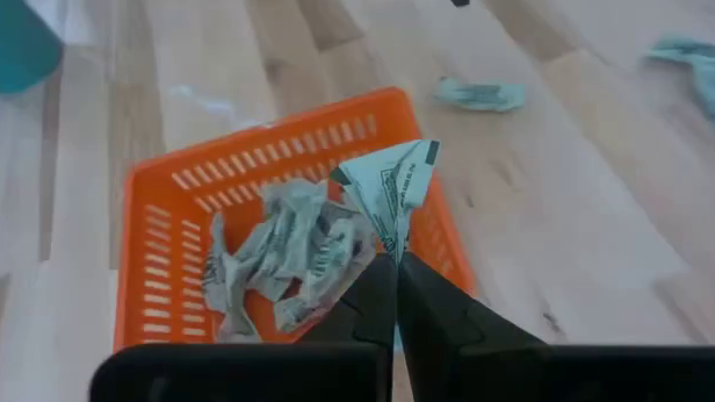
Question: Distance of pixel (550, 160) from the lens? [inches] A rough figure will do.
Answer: 9 in

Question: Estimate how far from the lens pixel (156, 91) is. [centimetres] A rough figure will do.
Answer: 31 cm

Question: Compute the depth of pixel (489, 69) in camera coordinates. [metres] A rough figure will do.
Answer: 0.26 m

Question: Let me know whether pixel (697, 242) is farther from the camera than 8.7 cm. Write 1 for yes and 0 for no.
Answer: 1

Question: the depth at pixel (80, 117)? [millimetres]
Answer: 309 mm

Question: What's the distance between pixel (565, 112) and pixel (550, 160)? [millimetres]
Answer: 37 mm

